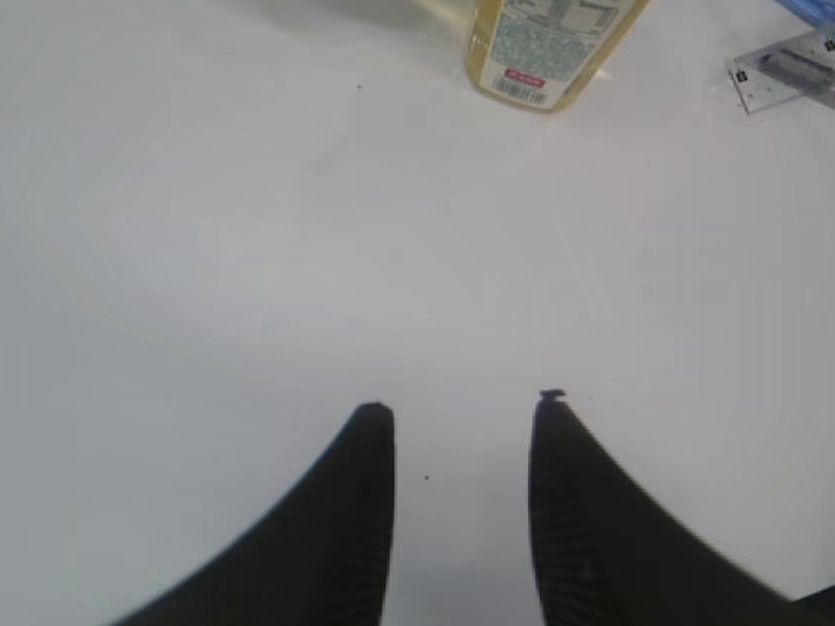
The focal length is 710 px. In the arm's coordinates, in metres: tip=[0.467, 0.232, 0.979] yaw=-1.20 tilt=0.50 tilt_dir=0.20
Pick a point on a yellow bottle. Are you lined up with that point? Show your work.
Yellow bottle: at (560, 2)
Where the gripper would land: (412, 390)
Gap right in the image ≈ 0.043 m
Gap up in the image ≈ 0.137 m
Image right, in the arm's axes = (cos(yaw), sin(yaw)) = (cos(-1.20), sin(-1.20)) = (0.362, -0.932)
Image up, in the arm's axes = (-sin(yaw), cos(yaw)) = (0.932, 0.362)
Move = gap right × image right + gap up × image up = 0.043 × (0.362, -0.932) + 0.137 × (0.932, 0.362) = (0.143, 0.010) m
Goal = tip + move = (0.467, 0.232) + (0.143, 0.010) = (0.610, 0.242) m
Distance to move = √(0.143² + 0.010²) = 0.143 m
Lined up (within 0.02 m)? 0.143 ≥ 0.02, so no
